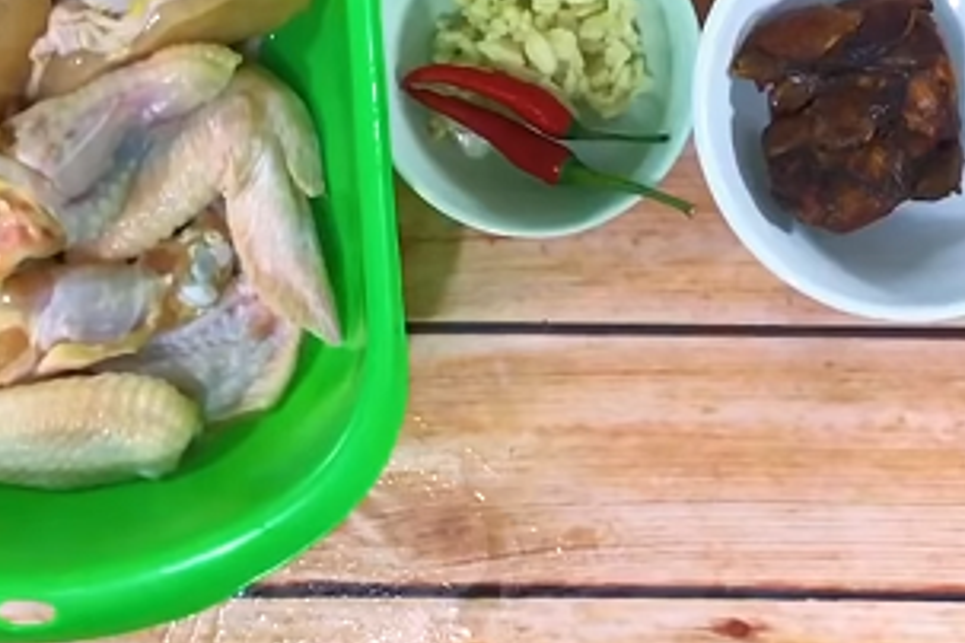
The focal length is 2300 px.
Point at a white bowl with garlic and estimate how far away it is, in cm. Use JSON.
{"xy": [546, 39], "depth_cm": 66.0}
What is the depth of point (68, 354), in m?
0.65
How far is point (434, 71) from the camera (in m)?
0.65
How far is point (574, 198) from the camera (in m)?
0.67
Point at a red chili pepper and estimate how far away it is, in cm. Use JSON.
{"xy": [533, 148], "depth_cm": 64.9}
